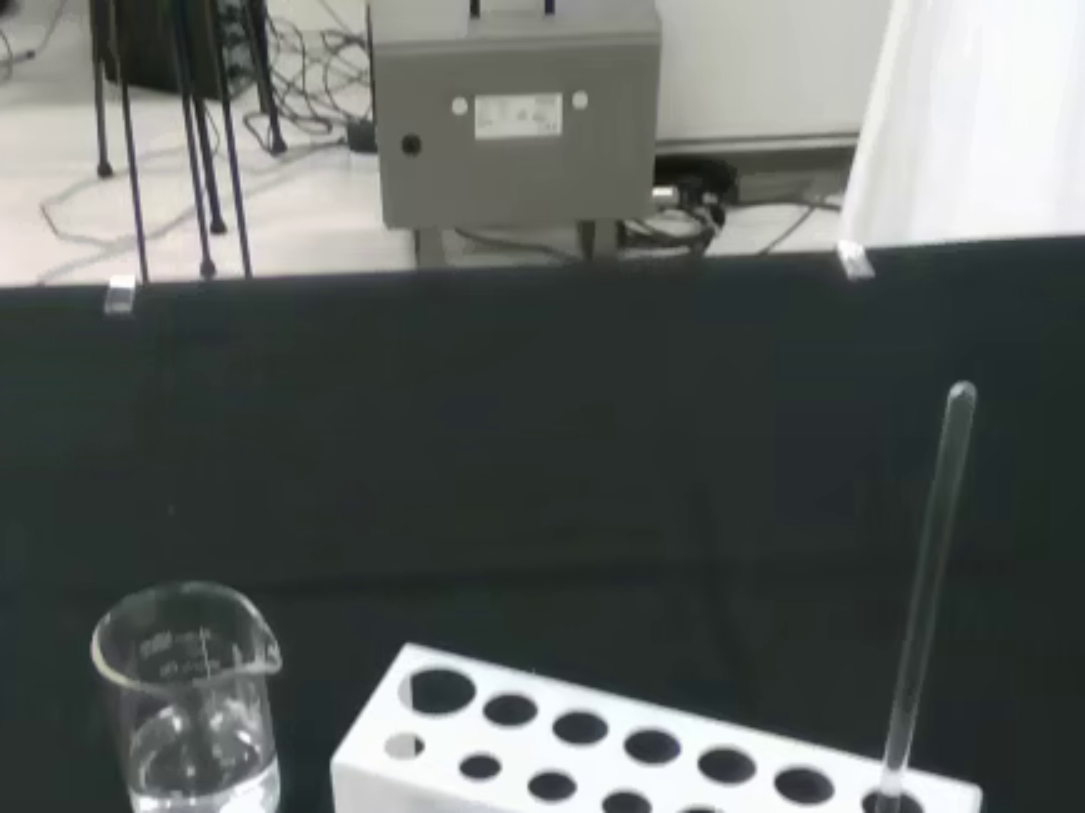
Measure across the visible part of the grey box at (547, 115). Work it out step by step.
True size ~ 43.9 cm
Opposite edges: (376, 115), (656, 115)
Apparent size = 656 - 376 = 280 px
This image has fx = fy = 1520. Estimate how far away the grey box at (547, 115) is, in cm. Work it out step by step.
Depth = focal length * true size / apparent size = 1520 * 43.9 / 280 = 238.3 cm
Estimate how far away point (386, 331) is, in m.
0.991
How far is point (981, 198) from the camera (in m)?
1.507
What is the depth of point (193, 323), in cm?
100.2
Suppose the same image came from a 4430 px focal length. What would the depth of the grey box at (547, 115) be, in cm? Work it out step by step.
Depth = focal length * true size / apparent size = 4430 * 43.9 / 280 = 694.6 cm
